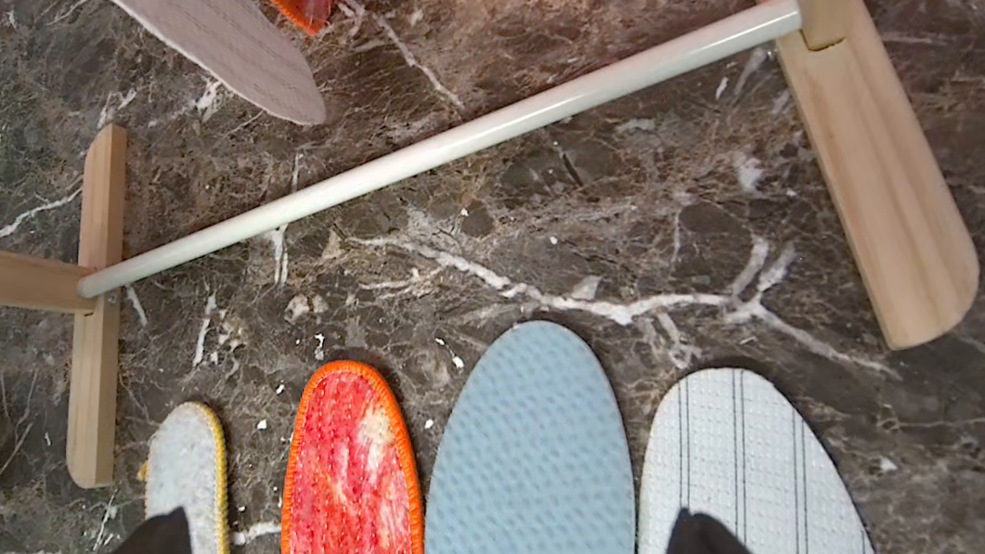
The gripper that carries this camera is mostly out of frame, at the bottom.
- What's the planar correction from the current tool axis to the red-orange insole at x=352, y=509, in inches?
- It's 1.3 in left and 6.3 in down in the gripper's frame.
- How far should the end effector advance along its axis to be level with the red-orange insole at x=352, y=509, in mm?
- It's 129 mm.
